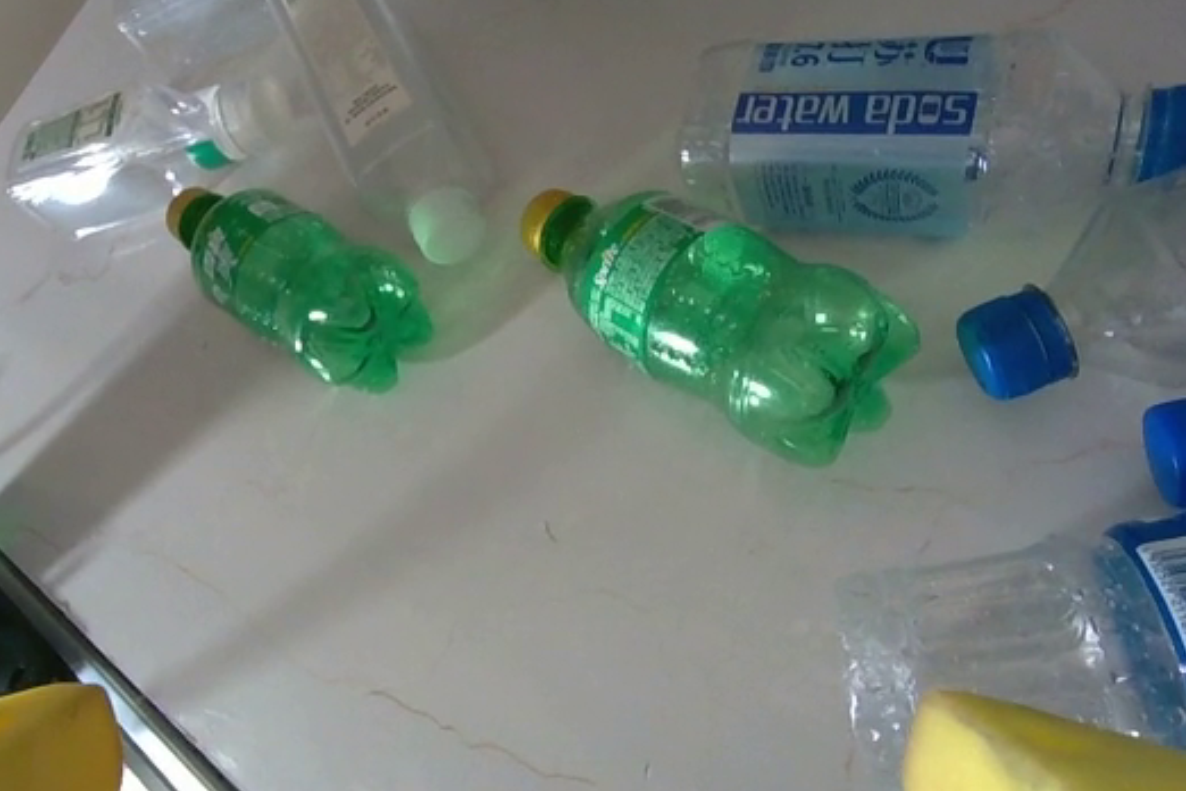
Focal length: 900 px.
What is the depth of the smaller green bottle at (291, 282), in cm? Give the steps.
True span: about 5.7 cm
Edges: (256, 333), (332, 226)
Span in pixels = sqrt((332 - 256)^2 + (333 - 226)^2) = 131 px
Depth = focal length * true span / span in pixels = 900 * 5.7 / 131 = 39.2 cm
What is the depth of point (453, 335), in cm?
39.6
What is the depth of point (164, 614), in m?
0.41
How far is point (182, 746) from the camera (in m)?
0.38
